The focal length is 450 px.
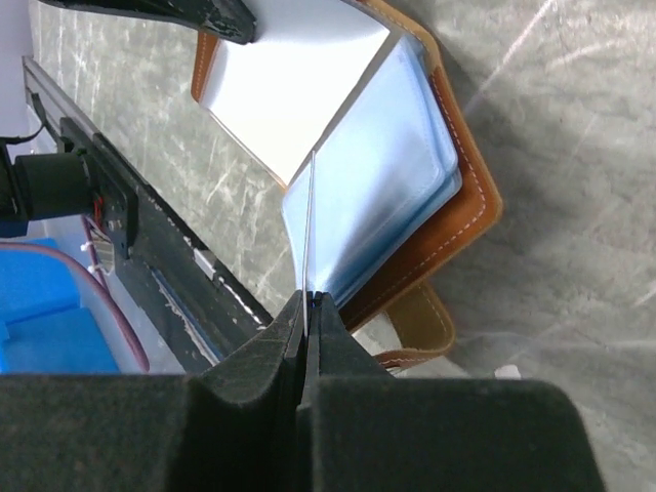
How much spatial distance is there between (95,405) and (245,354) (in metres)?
0.059

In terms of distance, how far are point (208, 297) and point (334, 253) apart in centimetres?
18.0

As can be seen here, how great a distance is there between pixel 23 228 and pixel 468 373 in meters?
0.404

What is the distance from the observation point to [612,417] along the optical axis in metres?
0.132

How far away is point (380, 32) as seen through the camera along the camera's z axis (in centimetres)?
15.3

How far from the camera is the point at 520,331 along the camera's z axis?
0.149 metres

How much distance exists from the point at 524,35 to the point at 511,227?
0.190 ft

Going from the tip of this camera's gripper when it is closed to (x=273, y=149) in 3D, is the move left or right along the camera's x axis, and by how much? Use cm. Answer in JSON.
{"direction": "left", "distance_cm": 2.1}

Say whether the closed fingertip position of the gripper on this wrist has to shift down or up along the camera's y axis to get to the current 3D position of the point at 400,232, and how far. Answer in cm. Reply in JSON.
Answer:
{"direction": "up", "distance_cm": 2.3}

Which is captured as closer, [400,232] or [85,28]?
[400,232]

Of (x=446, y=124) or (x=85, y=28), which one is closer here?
(x=446, y=124)

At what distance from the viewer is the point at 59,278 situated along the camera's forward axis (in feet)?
1.979

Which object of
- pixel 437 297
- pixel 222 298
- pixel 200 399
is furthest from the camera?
pixel 222 298

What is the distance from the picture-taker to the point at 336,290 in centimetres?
16.8

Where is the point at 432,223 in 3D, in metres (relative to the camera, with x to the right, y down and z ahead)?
(0.034, -0.007, 0.146)

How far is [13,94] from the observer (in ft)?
2.042

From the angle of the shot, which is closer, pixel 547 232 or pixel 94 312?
pixel 547 232

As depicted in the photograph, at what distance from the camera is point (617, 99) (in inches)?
4.55

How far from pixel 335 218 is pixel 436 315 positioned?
0.052 meters

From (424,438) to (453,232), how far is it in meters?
0.116

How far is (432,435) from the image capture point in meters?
0.030

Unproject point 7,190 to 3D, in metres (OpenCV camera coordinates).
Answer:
(-0.274, -0.048, 0.378)

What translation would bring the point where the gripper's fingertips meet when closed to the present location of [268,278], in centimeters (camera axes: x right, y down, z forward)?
(-3.0, 0.1, 10.9)

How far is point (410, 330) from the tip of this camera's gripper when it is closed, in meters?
0.048

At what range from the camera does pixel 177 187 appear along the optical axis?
326 millimetres

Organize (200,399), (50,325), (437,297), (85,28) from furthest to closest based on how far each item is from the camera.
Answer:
(50,325), (85,28), (437,297), (200,399)

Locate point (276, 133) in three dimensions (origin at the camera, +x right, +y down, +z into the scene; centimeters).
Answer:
(-2.4, -5.2, 20.6)
